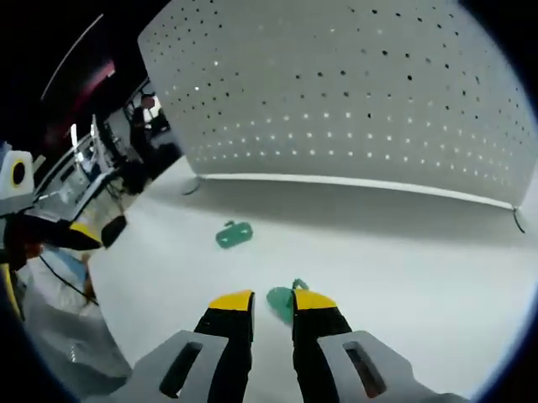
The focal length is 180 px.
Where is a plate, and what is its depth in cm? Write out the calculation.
Location: (234, 234)
Edge pixels: (216, 240), (251, 226)
Size in the image = sqrt((251 - 216)^2 + (240 - 226)^2) = 38 px
True size ≈ 4.5 cm
Depth = focal length * true size / size in the image = 180 * 4.5 / 38 = 21.3 cm
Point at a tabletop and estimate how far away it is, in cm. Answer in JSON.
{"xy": [403, 278], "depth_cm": 12.5}
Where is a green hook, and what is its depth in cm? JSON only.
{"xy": [283, 302], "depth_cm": 13.8}
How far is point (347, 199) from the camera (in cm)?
21.9
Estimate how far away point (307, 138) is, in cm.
21.6
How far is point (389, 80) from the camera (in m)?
0.119
